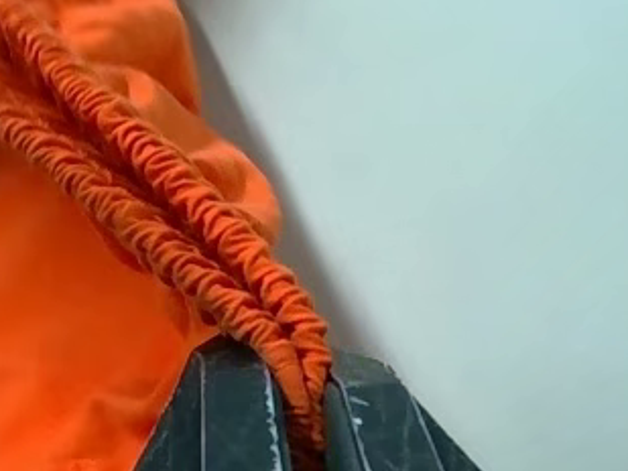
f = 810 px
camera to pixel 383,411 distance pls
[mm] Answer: 71 millimetres
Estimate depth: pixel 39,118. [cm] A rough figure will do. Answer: 10 centimetres
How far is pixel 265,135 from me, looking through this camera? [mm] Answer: 234 millimetres
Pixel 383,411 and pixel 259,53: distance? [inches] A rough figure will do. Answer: 8 inches
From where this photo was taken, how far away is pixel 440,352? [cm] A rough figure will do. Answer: 19 centimetres
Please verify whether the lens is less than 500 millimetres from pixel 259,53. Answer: yes
